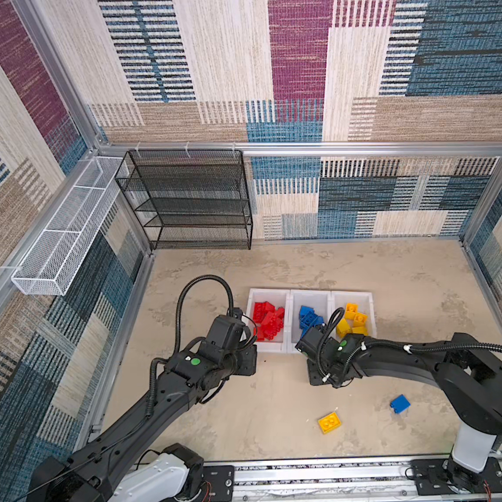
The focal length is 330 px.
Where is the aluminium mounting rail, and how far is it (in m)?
(346, 494), 0.739 m
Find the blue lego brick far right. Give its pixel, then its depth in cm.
(400, 403), 85.2 cm
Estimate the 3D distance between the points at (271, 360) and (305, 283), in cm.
29.1
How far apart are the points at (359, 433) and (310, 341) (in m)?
0.30
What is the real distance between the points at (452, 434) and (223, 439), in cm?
56.0
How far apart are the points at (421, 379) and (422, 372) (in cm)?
2.6
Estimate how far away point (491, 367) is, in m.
0.49
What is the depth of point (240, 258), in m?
1.18
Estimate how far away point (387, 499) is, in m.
0.73
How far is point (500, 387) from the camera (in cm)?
49.1
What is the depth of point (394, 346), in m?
0.57
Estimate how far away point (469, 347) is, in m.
0.50
